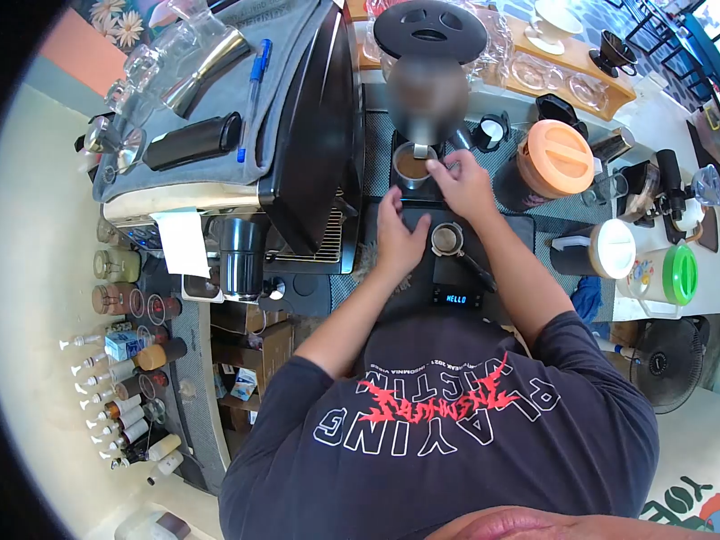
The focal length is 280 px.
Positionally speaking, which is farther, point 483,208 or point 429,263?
point 429,263

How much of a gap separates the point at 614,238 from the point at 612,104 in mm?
390

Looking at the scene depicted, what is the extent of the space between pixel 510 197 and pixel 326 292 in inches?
20.90

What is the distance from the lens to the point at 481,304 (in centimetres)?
61.8

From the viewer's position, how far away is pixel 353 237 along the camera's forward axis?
1.847 ft

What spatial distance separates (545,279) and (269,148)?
0.427 m

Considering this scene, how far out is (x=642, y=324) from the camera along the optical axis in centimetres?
115.9

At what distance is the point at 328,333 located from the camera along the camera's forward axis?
1.459ft

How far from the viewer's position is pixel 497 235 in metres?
0.413

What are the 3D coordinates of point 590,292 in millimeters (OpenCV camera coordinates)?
(616, 64, 555)

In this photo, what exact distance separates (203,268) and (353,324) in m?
0.272

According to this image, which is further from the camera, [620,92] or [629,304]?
[629,304]

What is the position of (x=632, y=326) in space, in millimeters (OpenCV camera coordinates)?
(1893, 422, 1202)

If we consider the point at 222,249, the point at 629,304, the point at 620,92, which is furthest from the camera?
the point at 629,304

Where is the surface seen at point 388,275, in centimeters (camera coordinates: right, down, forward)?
(5.1, 1.1, 49.5)

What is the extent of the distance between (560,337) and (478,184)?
0.937 feet

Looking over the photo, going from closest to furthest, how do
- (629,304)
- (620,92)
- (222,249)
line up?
(222,249) < (620,92) < (629,304)

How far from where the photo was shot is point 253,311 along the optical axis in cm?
115.2

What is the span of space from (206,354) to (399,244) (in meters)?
0.730

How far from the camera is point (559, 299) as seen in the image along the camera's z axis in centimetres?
36.4

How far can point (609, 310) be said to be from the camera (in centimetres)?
58.8

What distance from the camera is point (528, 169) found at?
41.5 centimetres

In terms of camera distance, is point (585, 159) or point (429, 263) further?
point (429, 263)
